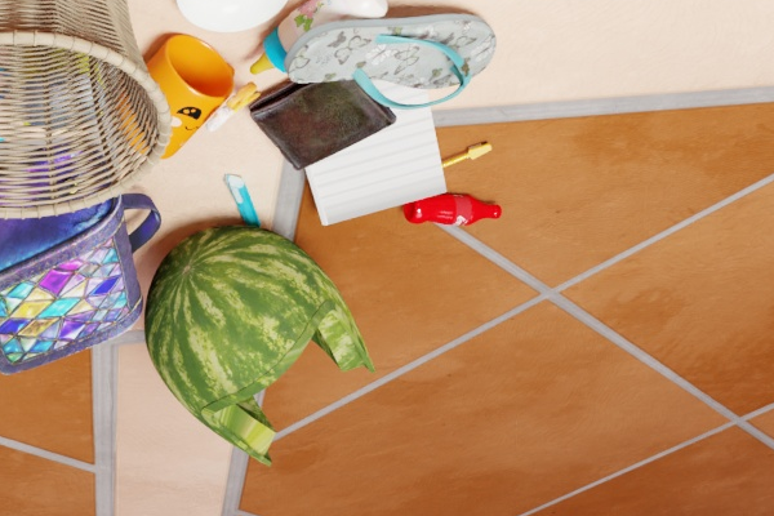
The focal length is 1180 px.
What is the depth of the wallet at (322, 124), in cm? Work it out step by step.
Edge pixels: (249, 106), (395, 117)
Real size across the view ≈ 14.7 cm
Size in the image = √((395 − 249)² + (117 − 106)²) = 146 px
Depth = focal length × real size / size in the image = 1180 × 14.7 / 146 = 118.8 cm
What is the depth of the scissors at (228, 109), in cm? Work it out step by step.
Edge pixels: (204, 127), (257, 86)
Real size across the view ≈ 6.5 cm
Size in the image = √((257 − 204)² + (127 − 86)²) = 67 px
Depth = focal length × real size / size in the image = 1180 × 6.5 / 67 = 114.5 cm
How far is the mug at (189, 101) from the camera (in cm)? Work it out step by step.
Edge pixels: (169, 34), (169, 157)
Real size across the view ≈ 11.8 cm
Size in the image = 157 − 34 = 123 px
Depth = focal length × real size / size in the image = 1180 × 11.8 / 123 = 113.2 cm
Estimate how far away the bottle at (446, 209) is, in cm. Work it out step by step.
Edge pixels: (402, 206), (502, 212)
Real size across the view ≈ 11.6 cm
Size in the image = √((502 − 402)² + (212 − 206)²) = 100 px
Depth = focal length × real size / size in the image = 1180 × 11.6 / 100 = 136.9 cm
